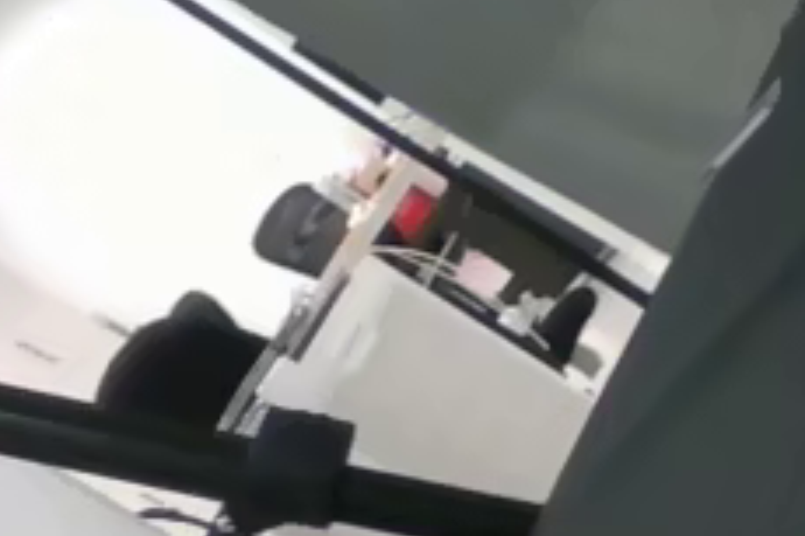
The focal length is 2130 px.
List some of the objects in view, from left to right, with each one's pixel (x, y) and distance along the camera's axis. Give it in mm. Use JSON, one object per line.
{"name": "black office chair", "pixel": [194, 362], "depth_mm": 3120}
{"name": "black office chair", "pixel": [302, 229], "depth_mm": 5885}
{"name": "black office chair", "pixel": [561, 331], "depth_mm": 3234}

